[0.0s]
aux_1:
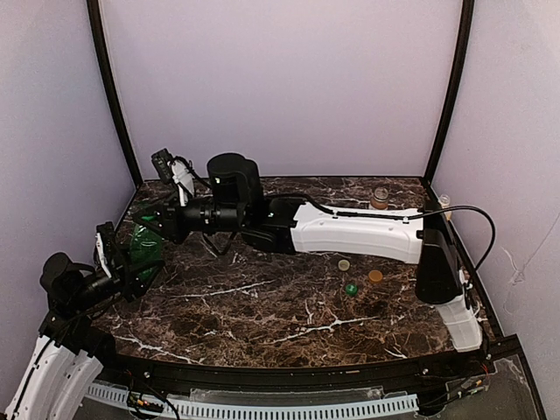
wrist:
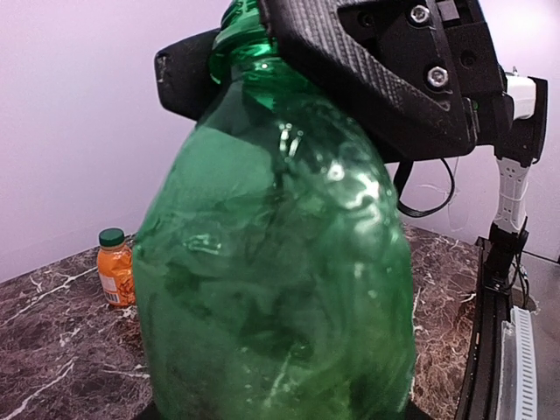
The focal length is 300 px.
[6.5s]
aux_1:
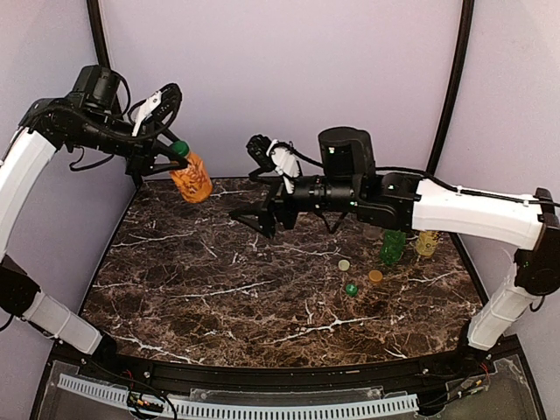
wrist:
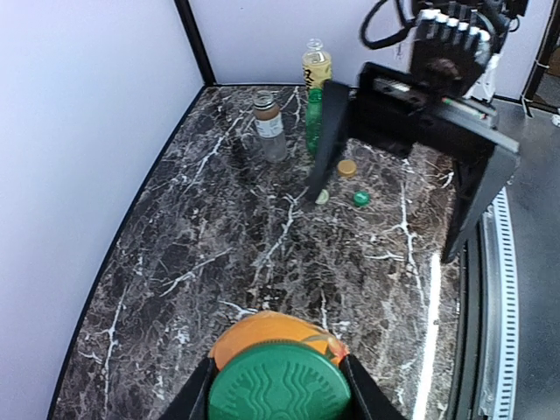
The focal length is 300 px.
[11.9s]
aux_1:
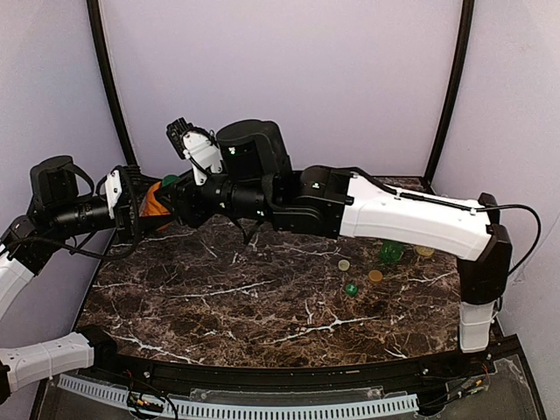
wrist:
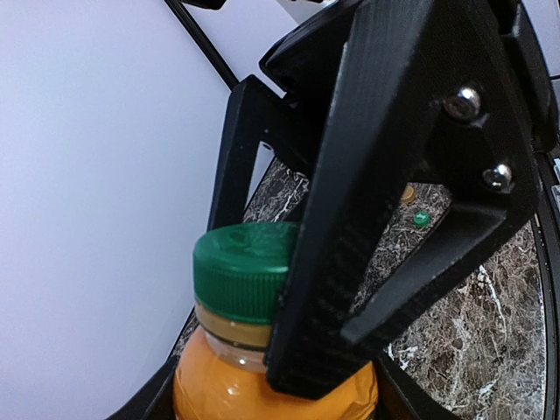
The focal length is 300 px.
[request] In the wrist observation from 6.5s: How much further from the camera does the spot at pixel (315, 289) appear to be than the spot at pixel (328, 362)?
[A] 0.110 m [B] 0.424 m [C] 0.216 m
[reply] [B]
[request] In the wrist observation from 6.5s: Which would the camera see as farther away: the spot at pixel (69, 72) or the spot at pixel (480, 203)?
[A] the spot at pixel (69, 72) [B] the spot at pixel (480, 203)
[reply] [A]
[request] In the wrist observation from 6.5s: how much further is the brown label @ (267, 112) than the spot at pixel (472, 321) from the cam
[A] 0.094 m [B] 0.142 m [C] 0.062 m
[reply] [B]
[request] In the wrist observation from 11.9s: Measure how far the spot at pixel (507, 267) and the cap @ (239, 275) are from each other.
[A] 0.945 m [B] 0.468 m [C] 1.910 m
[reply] [B]
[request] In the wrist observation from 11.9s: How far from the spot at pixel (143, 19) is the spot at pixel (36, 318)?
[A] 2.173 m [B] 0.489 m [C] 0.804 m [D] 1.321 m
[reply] [C]
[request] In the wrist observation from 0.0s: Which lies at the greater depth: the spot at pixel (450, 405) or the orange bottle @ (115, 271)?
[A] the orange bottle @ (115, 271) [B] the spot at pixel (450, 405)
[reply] [A]
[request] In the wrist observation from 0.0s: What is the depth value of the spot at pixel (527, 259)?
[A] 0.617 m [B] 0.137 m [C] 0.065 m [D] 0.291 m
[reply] [A]
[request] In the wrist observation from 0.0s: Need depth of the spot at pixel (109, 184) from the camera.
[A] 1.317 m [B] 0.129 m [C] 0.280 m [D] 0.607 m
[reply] [D]
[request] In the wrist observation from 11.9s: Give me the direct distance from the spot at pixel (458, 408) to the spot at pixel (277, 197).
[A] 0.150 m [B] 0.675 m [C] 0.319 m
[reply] [B]
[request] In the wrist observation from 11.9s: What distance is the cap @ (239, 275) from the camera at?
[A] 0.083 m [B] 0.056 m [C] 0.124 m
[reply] [B]
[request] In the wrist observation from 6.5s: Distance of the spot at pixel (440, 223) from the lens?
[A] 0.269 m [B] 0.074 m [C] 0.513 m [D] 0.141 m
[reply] [C]
